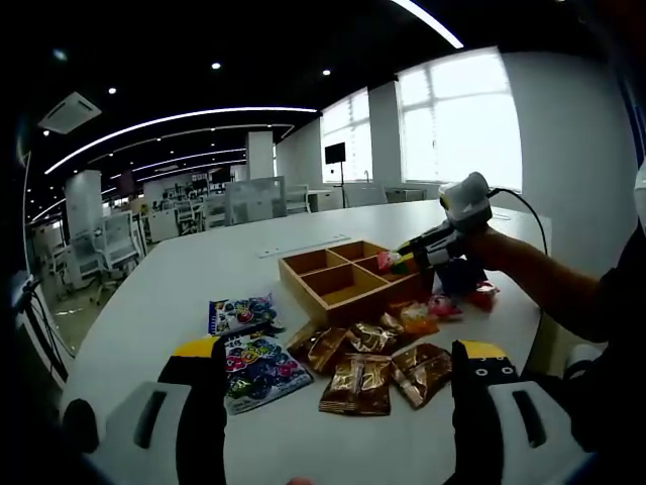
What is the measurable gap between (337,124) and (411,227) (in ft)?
13.162

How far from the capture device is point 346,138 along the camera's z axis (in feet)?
12.561

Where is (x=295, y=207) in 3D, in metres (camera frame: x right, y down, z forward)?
(-0.656, -0.595, 3.347)

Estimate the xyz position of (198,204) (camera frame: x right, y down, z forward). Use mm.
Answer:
(-3494, -1012, 4492)

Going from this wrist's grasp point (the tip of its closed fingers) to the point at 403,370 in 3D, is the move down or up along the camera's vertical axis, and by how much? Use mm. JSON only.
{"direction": "down", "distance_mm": 72}

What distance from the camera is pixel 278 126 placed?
512.0cm

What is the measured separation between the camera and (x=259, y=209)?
1357 millimetres

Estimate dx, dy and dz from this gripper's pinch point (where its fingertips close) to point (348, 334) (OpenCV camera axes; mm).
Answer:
(17, 50, 96)

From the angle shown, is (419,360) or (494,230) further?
(494,230)

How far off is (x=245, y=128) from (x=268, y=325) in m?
6.049

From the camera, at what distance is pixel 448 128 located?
209.8 cm

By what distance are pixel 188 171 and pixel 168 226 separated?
7.092ft

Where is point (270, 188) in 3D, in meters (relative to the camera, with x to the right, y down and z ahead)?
(-0.458, -0.389, 1.388)

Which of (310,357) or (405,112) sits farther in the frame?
(405,112)

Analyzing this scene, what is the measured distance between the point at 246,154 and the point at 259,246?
18.040 ft

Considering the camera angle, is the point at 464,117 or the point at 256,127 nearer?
the point at 464,117

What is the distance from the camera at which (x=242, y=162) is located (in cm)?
566.7

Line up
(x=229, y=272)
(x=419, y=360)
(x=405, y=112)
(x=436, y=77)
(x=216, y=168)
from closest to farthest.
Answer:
(x=419, y=360)
(x=229, y=272)
(x=436, y=77)
(x=405, y=112)
(x=216, y=168)

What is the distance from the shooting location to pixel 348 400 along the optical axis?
0.486ft

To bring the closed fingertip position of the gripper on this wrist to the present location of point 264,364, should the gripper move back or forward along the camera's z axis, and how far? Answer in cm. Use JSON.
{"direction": "forward", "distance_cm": 5.8}

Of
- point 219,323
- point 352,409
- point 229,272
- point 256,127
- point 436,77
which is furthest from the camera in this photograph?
point 256,127

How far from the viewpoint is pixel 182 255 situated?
1.931 ft

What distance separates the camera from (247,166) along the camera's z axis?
511.7cm

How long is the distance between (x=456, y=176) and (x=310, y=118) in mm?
3948

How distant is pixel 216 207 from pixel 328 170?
2497mm

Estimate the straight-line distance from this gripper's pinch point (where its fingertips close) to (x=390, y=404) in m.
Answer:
0.105

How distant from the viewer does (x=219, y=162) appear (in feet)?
17.924
